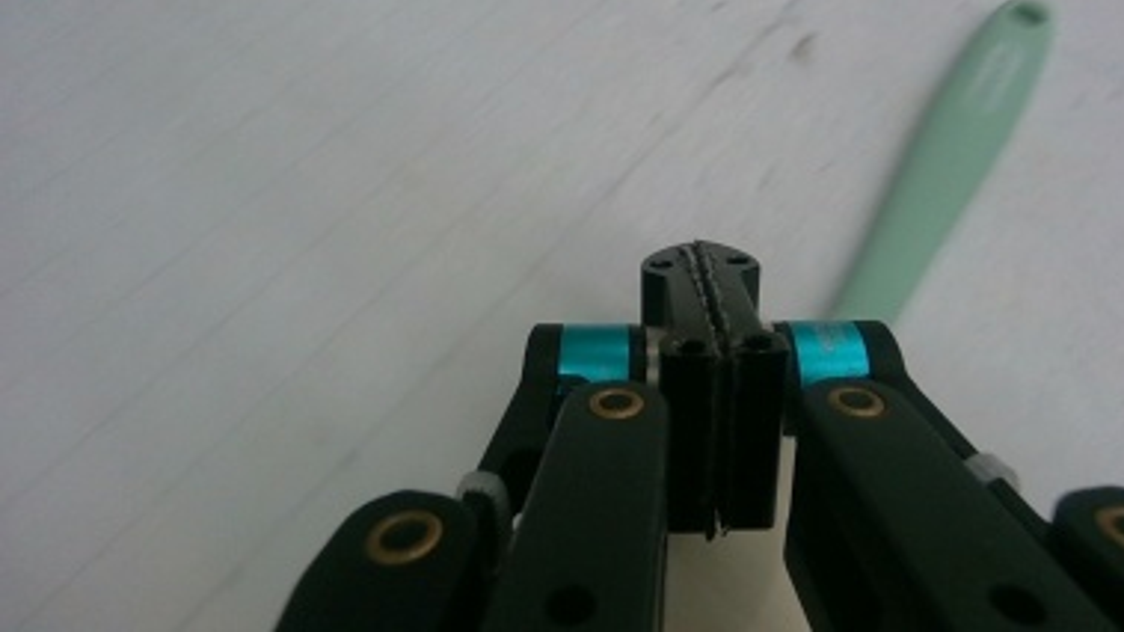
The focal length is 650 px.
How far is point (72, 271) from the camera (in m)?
0.131
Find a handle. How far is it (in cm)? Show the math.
Position in the image: (953, 161)
Opposite edges: (908, 144), (977, 185)
Size in pixels = √((977 - 908)² + (185 - 144)²) = 80 px
True size ≈ 1.7 cm
Depth = focal length × true size / size in pixels = 650 × 1.7 / 80 = 13.8 cm
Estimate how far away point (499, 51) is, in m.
0.159
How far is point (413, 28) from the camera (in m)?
0.163
